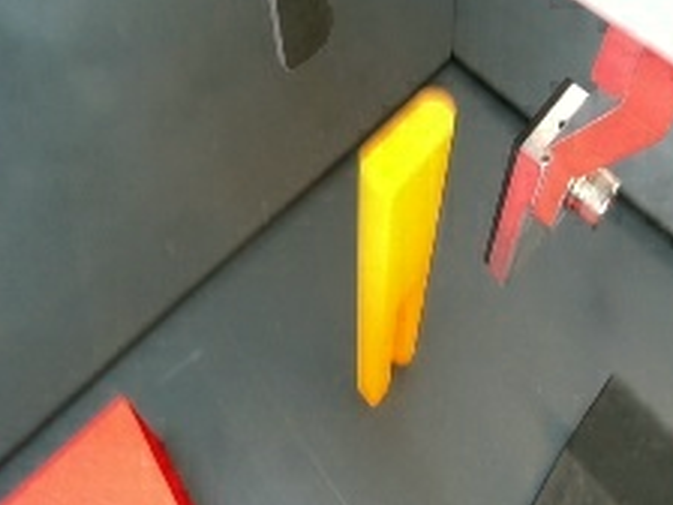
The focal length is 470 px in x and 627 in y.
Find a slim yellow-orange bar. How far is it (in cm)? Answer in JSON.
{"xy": [404, 166], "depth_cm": 15.5}
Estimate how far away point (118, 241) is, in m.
0.272
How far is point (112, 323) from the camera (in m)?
0.272
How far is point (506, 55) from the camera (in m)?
0.380
